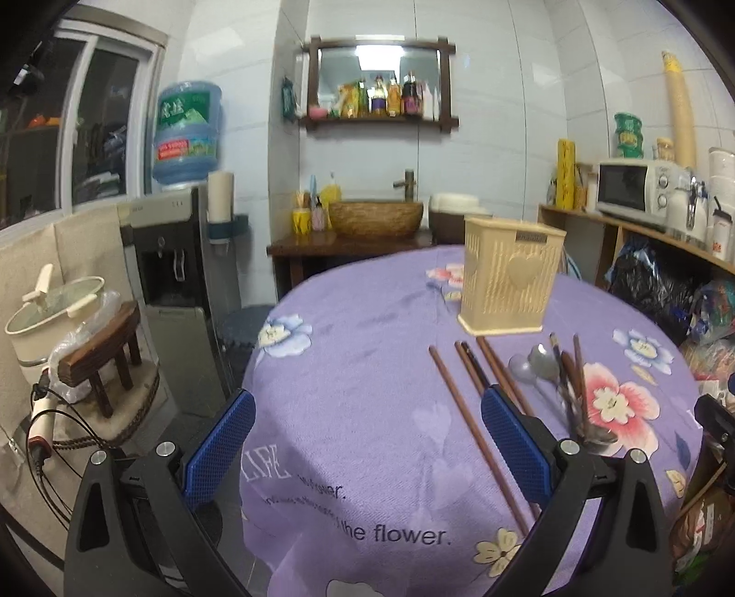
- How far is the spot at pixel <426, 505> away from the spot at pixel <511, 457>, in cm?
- Looks like 11.5 cm.
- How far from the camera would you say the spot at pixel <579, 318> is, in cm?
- It's about 41.8 cm away.
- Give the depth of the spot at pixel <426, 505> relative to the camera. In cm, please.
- About 15.6 cm from the camera.
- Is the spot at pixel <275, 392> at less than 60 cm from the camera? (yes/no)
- yes
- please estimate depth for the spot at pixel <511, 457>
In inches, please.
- Depth: 3.1 in.
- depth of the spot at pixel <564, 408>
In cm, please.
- Around 22.9 cm.
